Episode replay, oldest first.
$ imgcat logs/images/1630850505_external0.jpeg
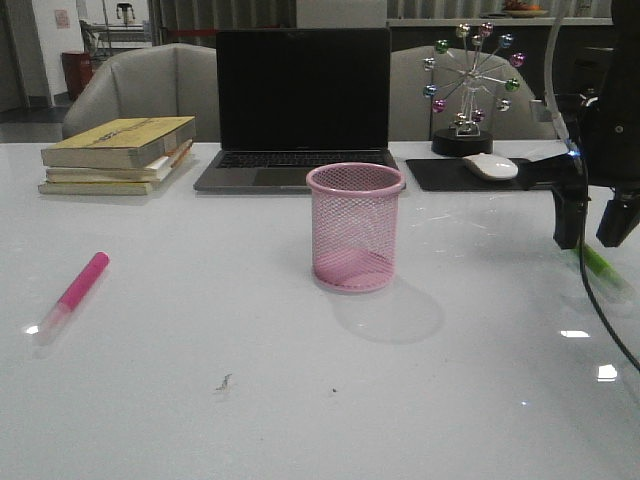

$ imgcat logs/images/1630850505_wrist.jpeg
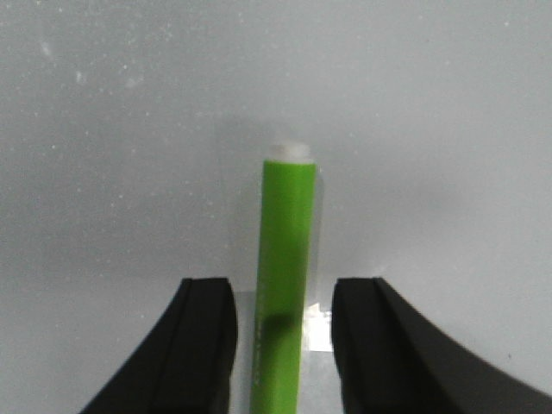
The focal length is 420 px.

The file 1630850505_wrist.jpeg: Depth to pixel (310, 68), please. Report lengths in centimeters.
around 13.5 cm
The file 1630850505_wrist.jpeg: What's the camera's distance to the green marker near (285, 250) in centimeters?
around 12.5 cm
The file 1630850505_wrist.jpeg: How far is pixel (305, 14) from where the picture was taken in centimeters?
around 13.3 cm
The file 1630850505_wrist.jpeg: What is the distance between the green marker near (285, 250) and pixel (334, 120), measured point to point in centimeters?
around 4.6 cm
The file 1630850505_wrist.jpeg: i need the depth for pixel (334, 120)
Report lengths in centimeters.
around 13.8 cm
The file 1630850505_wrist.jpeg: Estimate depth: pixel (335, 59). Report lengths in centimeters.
around 13.5 cm
